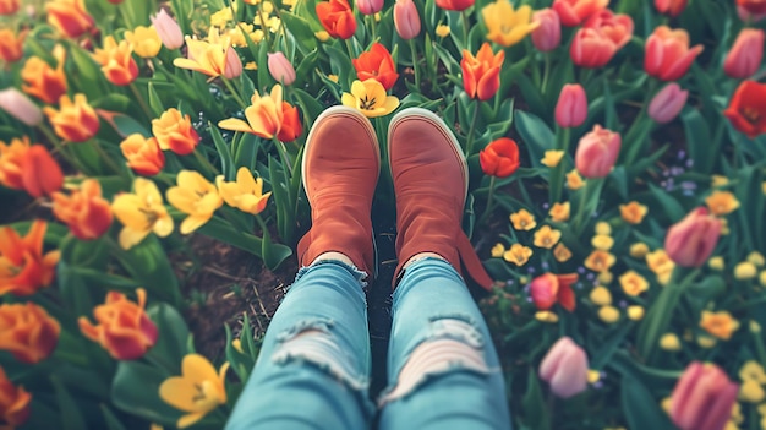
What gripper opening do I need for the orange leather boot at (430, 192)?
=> ~10.6cm
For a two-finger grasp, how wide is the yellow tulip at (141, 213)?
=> ~6.7cm
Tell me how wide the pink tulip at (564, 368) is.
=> ~4.4cm
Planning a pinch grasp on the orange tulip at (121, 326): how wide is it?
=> ~7.5cm
